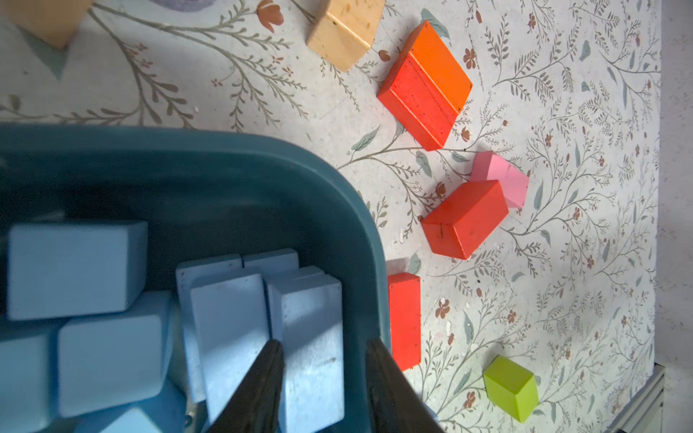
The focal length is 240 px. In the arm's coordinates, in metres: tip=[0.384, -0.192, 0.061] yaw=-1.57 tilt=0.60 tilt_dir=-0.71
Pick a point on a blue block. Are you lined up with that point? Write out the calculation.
Blue block: at (311, 338)
Spot straight below the gripper: (324, 343)
Error right in the image ≈ -0.006 m
Error up in the image ≈ 0.003 m
Image right, in the arm's axes = (cos(yaw), sin(yaw)) = (cos(-1.57), sin(-1.57)) = (0.001, -1.000)
Image up, in the arm's axes = (-sin(yaw), cos(yaw)) = (1.000, 0.001)
Move = error right * image right + error up * image up = -0.006 * (0.001, -1.000) + 0.003 * (1.000, 0.001) = (0.003, 0.006) m
Target = tip + move = (0.384, -0.192) + (0.003, 0.006) = (0.387, -0.186) m
Length of the move = sqrt(0.003^2 + 0.006^2) = 0.007 m
Lined up (within 0.02 m)? 0.007 < 0.02, so yes
